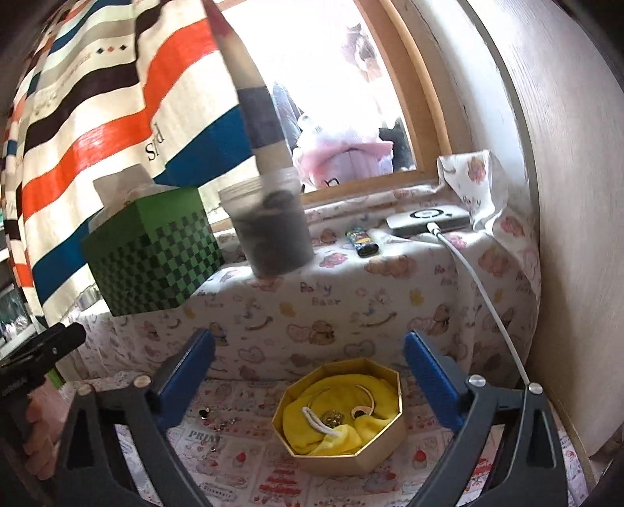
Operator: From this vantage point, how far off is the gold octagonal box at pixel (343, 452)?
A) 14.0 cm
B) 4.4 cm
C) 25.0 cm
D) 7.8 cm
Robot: A
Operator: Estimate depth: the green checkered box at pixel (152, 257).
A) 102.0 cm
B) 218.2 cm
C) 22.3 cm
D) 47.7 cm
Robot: C
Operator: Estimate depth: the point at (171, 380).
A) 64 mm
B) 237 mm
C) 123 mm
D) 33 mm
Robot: A
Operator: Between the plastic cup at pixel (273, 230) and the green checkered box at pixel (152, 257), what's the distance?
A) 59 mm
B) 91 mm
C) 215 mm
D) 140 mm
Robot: D
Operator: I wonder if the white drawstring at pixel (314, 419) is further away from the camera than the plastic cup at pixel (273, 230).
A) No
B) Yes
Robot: A
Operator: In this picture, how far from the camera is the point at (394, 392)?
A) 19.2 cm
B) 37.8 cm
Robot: A
